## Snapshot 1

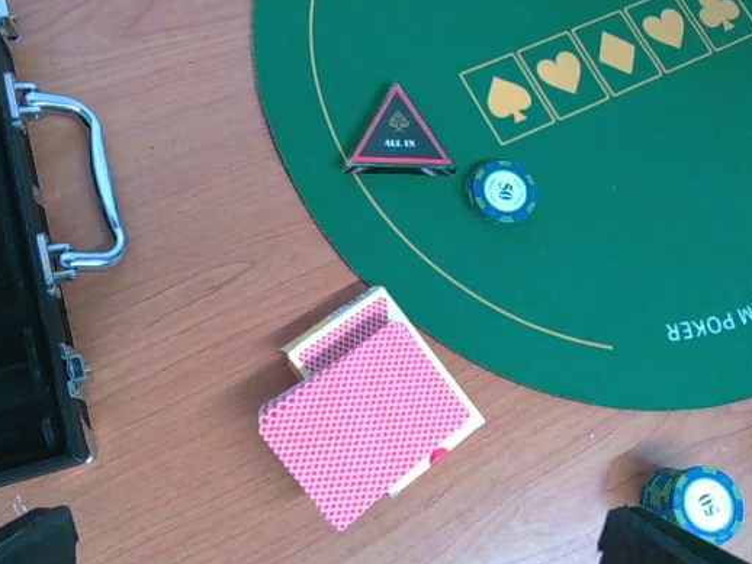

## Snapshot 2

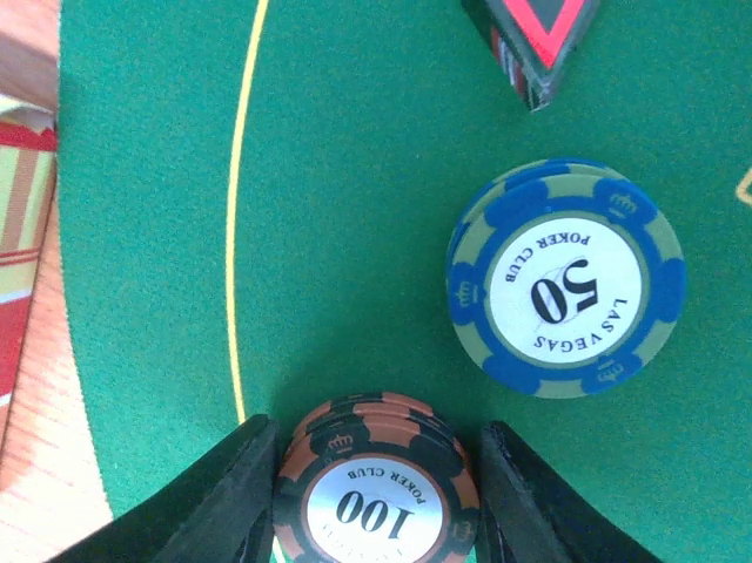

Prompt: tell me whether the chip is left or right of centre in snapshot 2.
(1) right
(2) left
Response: 1

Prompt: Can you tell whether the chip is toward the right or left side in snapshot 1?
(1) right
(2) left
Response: 1

